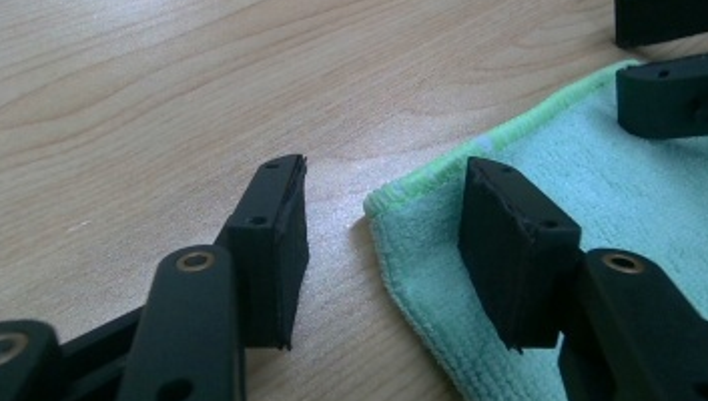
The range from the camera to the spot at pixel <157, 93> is 117 mm.
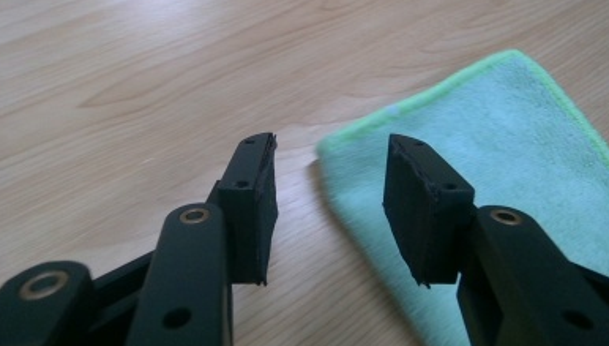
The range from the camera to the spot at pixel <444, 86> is 156 mm.
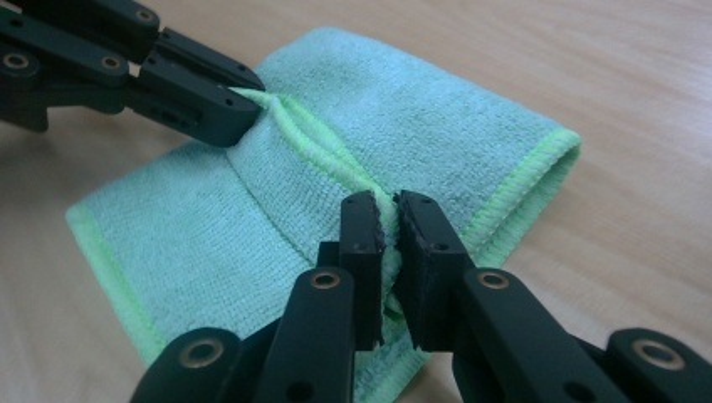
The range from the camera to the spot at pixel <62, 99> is 107 mm.
